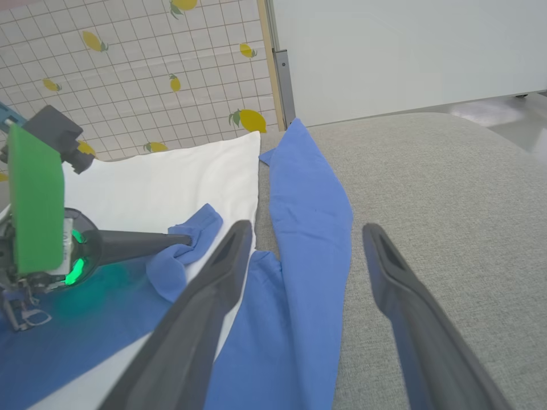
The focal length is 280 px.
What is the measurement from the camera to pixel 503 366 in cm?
15.5

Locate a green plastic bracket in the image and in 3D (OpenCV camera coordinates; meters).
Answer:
(35, 199), at (-0.126, -0.003, 0.155)

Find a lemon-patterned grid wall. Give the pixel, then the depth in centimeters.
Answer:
(131, 68), 85.3 centimeters

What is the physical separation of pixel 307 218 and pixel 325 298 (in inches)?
2.88

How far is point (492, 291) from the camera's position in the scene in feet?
0.623

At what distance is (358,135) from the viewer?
0.413m

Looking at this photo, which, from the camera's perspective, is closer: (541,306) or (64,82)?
(541,306)

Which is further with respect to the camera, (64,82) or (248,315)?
(64,82)

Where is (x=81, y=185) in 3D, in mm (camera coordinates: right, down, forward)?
(-264, -27, 407)

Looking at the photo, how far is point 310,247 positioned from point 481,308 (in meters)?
0.127

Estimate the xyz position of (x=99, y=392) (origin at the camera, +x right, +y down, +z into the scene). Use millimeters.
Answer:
(-114, 123, 189)

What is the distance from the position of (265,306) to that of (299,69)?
1001 millimetres

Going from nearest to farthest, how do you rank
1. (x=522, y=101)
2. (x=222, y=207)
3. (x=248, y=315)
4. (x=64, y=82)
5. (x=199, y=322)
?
(x=199, y=322), (x=248, y=315), (x=222, y=207), (x=64, y=82), (x=522, y=101)

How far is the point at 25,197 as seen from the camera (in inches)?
5.94

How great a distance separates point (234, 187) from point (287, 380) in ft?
0.702

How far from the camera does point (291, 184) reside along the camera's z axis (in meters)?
0.277

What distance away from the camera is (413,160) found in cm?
33.1

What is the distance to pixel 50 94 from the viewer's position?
2.911ft

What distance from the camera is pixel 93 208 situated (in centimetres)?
35.0
